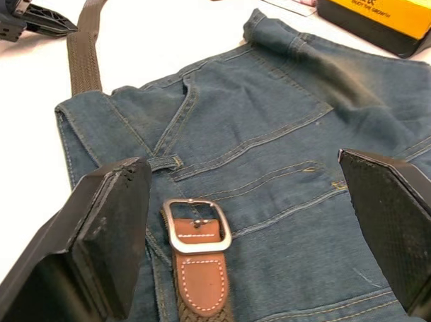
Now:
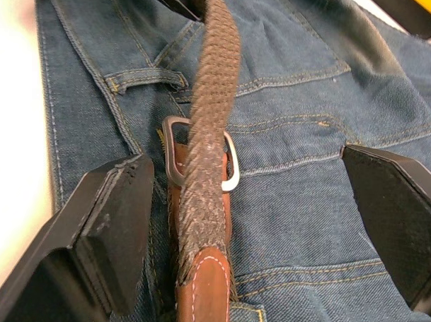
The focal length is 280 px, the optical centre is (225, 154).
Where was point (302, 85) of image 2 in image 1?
[286, 136]
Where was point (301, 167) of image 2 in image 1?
[288, 217]
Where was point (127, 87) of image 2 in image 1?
hidden
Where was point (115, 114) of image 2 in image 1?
hidden
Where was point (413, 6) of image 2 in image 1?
[387, 31]
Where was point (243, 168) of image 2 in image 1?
[234, 229]
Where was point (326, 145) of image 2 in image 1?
[311, 190]
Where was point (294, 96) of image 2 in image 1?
[279, 149]
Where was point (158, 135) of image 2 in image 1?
[161, 214]
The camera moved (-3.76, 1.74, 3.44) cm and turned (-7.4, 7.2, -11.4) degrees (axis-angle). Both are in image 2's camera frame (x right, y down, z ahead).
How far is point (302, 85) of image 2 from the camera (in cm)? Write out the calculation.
Match in image 1: (286, 136)
Lens distortion: small
With the camera's turn undone = (286, 136) rotated by (7.4, -7.2, 11.4) degrees = (257, 109)
Parallax in x = 257 - 302 = -45 px
Pixels from centre = 257 - 225 = 32 px
Depth = (focal length * move right - pixels from centre * move ahead) / parallax = (280 * (-3.76) - 32 * 3.44) / (-45) = (-1052.8 - 110.08) / (-45) = -1162.88 / (-45) = 25.8 cm
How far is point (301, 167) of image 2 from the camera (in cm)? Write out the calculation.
Match in image 1: (288, 217)
Lens distortion: small
With the camera's turn undone = (288, 217) rotated by (7.4, -7.2, 11.4) degrees = (242, 187)
Parallax in x = 242 - 301 = -59 px
Pixels from centre = 242 - 225 = 17 px
Depth = (focal length * move right - pixels from centre * move ahead) / parallax = (280 * (-3.76) - 17 * 3.44) / (-59) = (-1052.8 - 58.48) / (-59) = -1111.28 / (-59) = 18.8 cm
